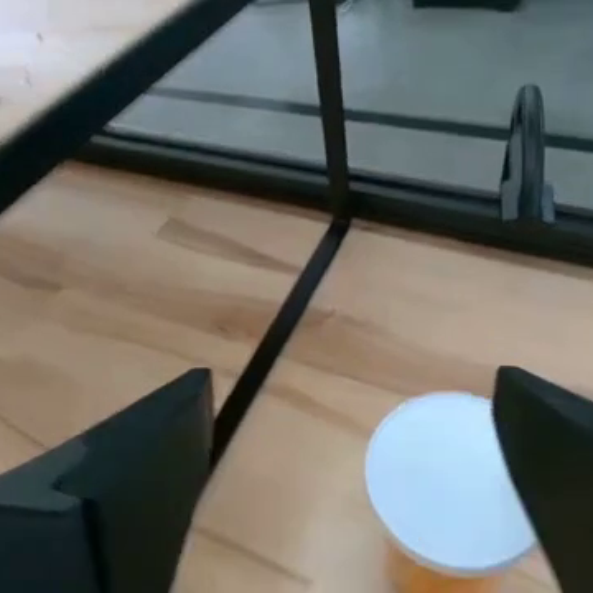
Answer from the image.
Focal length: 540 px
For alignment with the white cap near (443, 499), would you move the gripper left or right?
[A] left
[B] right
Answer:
B
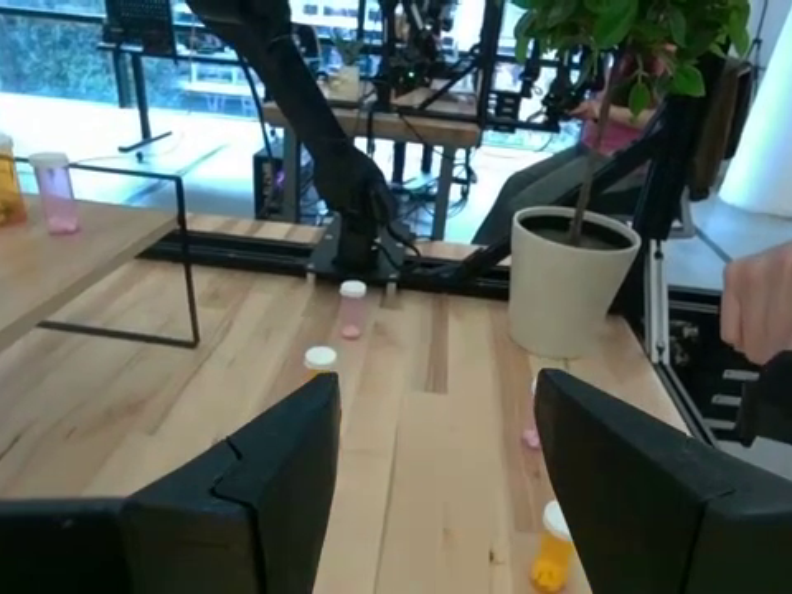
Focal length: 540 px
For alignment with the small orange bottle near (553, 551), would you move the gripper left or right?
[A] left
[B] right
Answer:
B
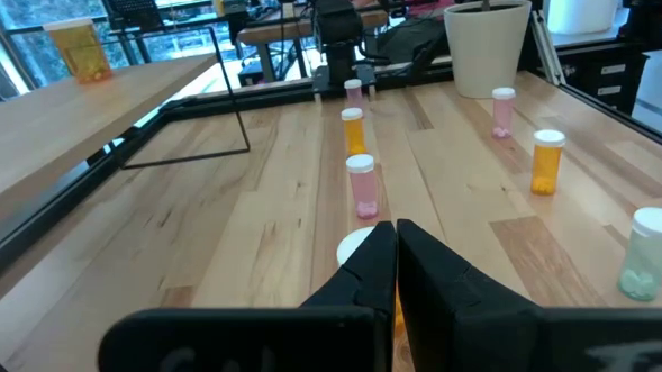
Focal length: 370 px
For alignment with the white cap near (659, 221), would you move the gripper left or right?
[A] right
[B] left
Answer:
A
